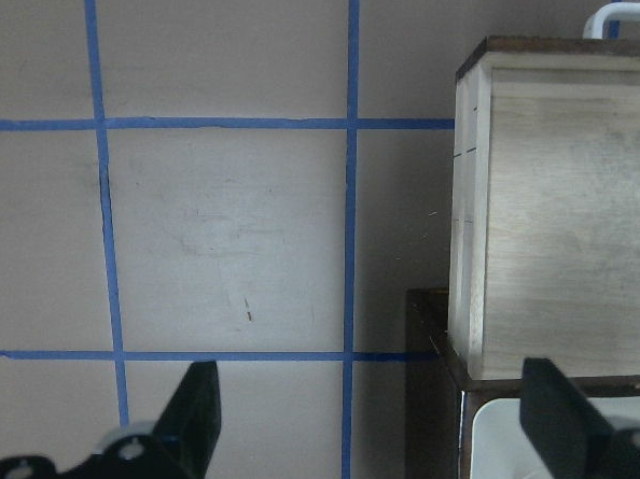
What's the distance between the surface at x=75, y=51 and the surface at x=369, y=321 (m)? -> 0.381 metres
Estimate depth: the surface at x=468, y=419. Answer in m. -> 0.302 metres
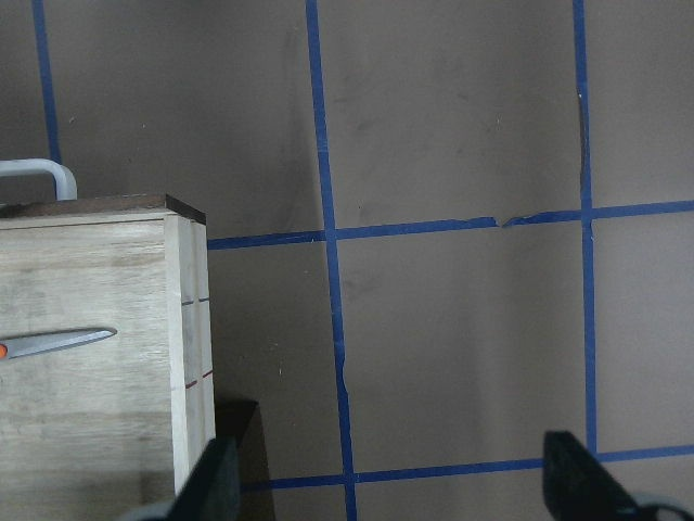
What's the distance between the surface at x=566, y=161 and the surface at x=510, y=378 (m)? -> 0.211 metres
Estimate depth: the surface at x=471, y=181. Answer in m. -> 0.464 metres
